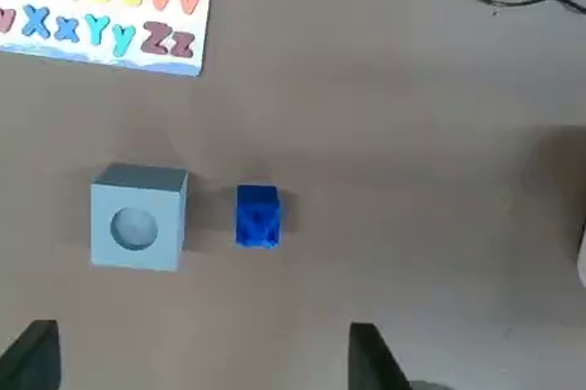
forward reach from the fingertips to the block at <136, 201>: 0.346m
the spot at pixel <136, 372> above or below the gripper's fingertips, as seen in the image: below
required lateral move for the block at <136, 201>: left
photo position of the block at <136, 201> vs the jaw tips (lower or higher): higher
